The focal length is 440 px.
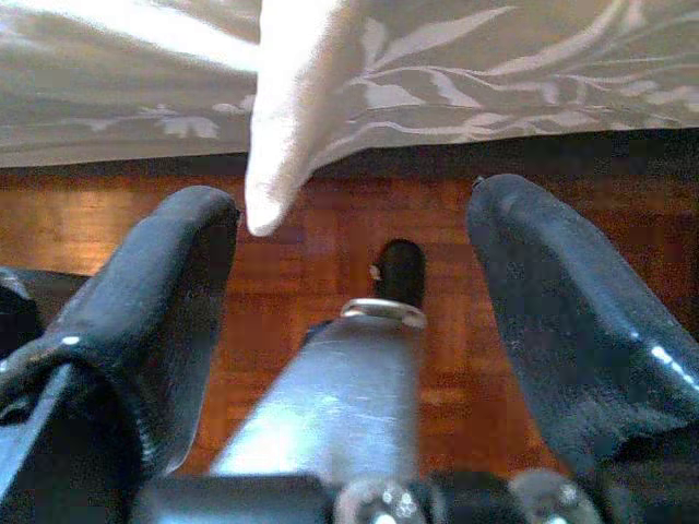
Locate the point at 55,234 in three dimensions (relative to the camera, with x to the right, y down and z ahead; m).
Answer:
(-0.479, -0.039, 0.718)

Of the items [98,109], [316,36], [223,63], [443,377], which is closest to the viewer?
[316,36]

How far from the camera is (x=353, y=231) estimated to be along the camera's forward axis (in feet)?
2.20

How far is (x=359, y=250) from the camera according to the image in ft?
2.21

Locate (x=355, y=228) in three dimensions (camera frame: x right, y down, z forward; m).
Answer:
(0.014, -0.044, 0.670)

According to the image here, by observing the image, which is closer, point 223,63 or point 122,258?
point 122,258

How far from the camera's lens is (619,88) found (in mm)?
266

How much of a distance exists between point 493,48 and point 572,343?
0.18m

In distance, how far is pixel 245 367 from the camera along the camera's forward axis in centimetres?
71.4

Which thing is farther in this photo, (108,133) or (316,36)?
(108,133)

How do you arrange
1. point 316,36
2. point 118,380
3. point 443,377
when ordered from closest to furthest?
point 118,380
point 316,36
point 443,377

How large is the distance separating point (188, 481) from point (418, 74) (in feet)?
0.71

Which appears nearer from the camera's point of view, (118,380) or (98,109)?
(118,380)

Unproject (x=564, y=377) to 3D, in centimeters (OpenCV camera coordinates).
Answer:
(3.3, 1.8, 6.6)

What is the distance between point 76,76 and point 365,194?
44.4 centimetres

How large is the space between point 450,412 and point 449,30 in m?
0.62

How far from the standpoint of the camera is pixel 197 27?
0.20m

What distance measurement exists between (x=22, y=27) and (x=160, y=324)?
24.2 centimetres

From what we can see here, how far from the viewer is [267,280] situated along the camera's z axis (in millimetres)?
694

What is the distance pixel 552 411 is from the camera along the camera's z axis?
70 millimetres

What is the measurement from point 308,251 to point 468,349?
29.1cm

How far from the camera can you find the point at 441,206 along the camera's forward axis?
658 millimetres

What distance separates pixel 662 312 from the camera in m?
0.06
